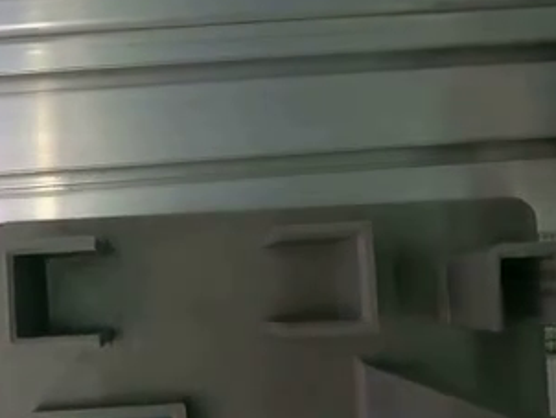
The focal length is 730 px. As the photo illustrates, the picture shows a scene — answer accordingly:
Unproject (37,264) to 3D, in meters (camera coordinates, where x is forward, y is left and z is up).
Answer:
(0.261, 0.089, -0.020)

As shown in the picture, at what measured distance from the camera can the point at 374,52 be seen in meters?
0.31

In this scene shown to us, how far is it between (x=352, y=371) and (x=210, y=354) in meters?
0.06

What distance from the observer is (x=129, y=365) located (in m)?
0.27

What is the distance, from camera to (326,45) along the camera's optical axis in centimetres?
30.4

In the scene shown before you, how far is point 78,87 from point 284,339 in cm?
12.9

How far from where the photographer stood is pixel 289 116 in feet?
0.98

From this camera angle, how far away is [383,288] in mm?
292

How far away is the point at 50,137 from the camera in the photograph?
0.28 metres

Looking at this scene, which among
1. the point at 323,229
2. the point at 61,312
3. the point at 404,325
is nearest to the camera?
the point at 323,229

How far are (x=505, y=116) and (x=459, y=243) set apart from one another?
0.186ft

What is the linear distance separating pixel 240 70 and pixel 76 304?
0.373 feet

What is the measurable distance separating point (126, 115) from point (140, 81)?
0.58 inches

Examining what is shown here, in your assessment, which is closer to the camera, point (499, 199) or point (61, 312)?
point (61, 312)

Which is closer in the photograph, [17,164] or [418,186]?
[17,164]

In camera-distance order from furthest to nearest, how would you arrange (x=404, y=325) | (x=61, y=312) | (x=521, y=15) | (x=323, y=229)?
1. (x=521, y=15)
2. (x=404, y=325)
3. (x=61, y=312)
4. (x=323, y=229)

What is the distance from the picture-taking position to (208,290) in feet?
0.92

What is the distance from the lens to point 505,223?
302mm

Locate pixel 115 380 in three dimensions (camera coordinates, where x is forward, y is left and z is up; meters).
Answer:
(0.271, 0.062, -0.065)

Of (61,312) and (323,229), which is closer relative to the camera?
(323,229)

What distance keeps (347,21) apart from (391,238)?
90mm

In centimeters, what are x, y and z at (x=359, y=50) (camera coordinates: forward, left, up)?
(30.6, -3.2, 6.4)

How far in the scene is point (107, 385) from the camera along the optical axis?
10.66 inches
